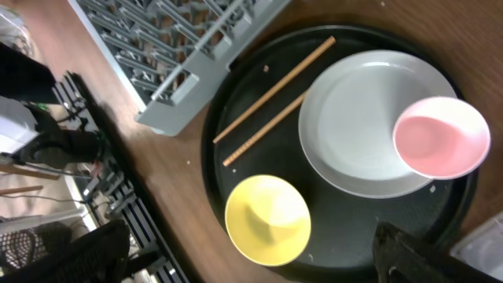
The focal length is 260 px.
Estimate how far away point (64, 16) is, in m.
0.613
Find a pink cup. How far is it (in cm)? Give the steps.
Location: (441, 130)
Edge pixels: (441, 97), (441, 178)
Apparent size = 178 − 97 = 81 px
Physical size ≈ 8.0 cm
Depth = focal length × physical size / apparent size = 260 × 8.0 / 81 = 25.7 cm
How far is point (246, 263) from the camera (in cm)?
40.4
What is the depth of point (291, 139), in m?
0.383
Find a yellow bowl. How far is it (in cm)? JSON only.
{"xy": [268, 219], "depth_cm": 38.6}
